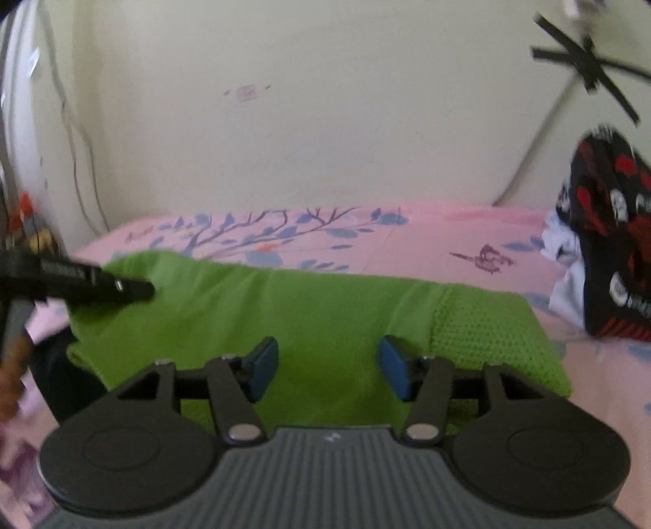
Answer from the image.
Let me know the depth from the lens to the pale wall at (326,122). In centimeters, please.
41.9
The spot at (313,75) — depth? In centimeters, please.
38.7
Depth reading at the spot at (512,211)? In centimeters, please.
38.1
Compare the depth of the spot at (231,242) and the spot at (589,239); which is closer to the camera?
spot at (589,239)
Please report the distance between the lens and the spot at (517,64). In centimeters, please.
28.8
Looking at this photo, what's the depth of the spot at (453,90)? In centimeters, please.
34.1
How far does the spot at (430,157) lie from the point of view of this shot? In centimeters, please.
39.9
